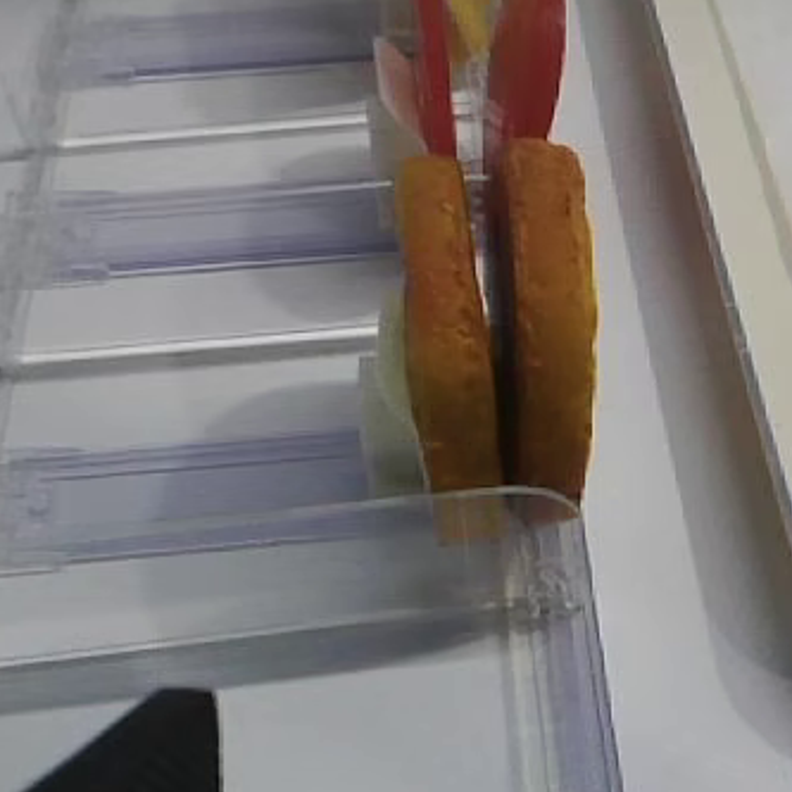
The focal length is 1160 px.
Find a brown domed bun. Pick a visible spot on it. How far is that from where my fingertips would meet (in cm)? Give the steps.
Where the fingertips would meet: pixel (521, 771), depth ≈ 12.1 cm
Brown domed bun: pixel (543, 224), depth ≈ 26.2 cm
Ahead = object depth − fingertip depth = 26.2 − 12.1 = 14.1 cm
Right of the fingertips ≈ 0.6 cm
Down from the fingertips ≈ -9.0 cm
Straight-line distance = √(ahead² + right² + down²) = √(14.1² + 0.6² + (-9.0)²) = 16.7 cm
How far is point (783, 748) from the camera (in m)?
0.30
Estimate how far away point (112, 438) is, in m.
0.36
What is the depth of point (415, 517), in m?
0.34
